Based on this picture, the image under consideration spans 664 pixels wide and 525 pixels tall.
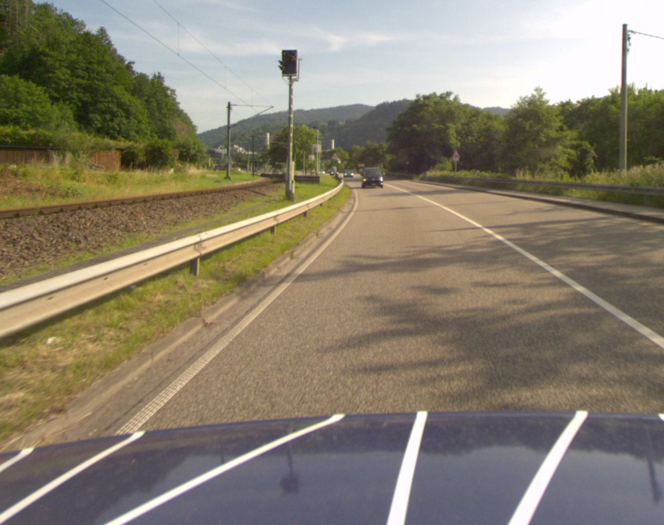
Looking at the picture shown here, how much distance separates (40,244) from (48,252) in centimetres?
25

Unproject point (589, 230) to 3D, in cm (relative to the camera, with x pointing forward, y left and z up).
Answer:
(1028, -609, 68)

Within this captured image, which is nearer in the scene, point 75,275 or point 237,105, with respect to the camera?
point 75,275

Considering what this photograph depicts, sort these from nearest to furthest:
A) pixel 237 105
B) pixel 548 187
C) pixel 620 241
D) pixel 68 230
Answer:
pixel 620 241 → pixel 68 230 → pixel 548 187 → pixel 237 105

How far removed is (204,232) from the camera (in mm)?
11243

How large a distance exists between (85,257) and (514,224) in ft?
31.8

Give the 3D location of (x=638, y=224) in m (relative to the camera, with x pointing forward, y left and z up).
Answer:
(10.50, -7.59, 0.83)

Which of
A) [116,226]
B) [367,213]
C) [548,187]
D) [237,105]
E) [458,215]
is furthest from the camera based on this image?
[237,105]

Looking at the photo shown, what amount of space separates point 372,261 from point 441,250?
142cm

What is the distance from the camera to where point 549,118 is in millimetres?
29345

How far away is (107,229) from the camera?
435 inches

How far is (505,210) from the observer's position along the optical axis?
16107mm

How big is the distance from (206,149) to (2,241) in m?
53.1

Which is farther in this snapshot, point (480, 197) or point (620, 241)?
point (480, 197)

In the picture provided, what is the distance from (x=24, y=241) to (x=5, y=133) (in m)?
42.1

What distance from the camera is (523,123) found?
97.4ft

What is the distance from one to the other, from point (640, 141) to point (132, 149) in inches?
2062

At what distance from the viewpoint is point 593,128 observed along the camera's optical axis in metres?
57.2

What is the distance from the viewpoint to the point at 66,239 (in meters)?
9.62

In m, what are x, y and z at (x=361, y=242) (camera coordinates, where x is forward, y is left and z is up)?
(11.65, -0.81, 0.50)

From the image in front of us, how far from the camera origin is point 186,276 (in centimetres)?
692

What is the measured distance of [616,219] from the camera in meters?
11.5
